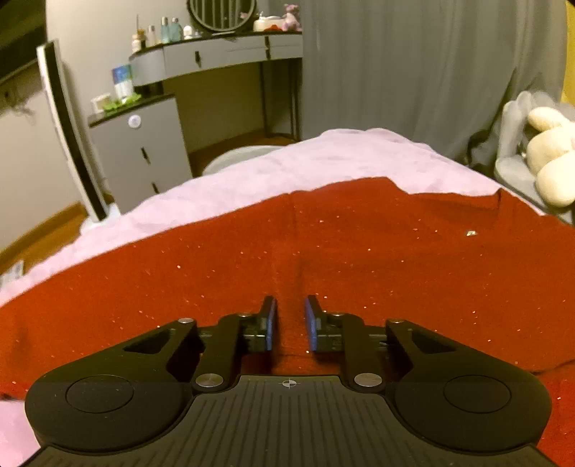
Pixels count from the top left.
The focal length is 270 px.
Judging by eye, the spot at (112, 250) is 23 cm from the camera.
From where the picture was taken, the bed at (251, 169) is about 37 cm away.
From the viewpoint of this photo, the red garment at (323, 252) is 22 cm away.
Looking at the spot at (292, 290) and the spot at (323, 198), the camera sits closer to the spot at (292, 290).
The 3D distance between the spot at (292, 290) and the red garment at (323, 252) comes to 5 cm.
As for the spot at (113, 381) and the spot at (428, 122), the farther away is the spot at (428, 122).
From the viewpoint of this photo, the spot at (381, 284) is 19 cm away.
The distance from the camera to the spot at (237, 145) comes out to 175 cm.
